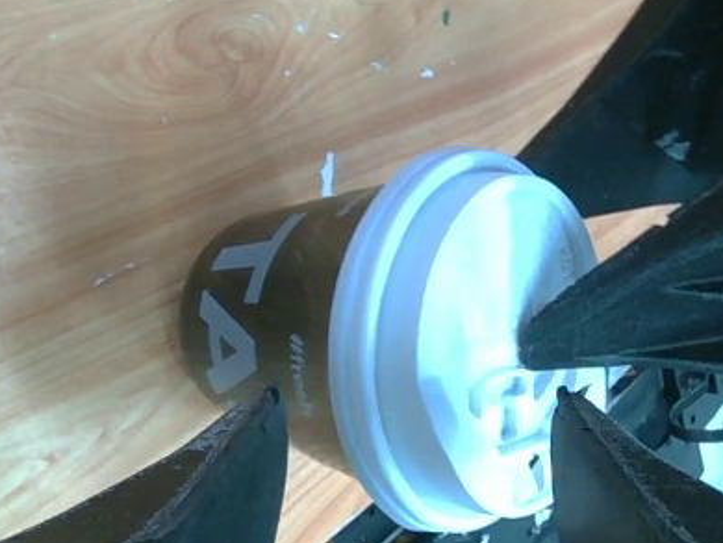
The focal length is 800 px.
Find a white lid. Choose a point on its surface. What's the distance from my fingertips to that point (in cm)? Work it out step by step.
Where the fingertips would meet: pixel (418, 403), depth ≈ 14.9 cm
White lid: pixel (468, 251), depth ≈ 16.8 cm
Ahead = object depth - fingertip depth = 16.8 - 14.9 = 1.9 cm
Right of the fingertips ≈ 1.0 cm
Down from the fingertips ≈ -3.0 cm
Total distance = √(ahead² + right² + down²) = √(1.9² + 1.0² + (-3.0)²) = 3.7 cm
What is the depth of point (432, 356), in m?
0.16
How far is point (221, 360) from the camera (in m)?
0.21
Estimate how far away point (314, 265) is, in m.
0.18
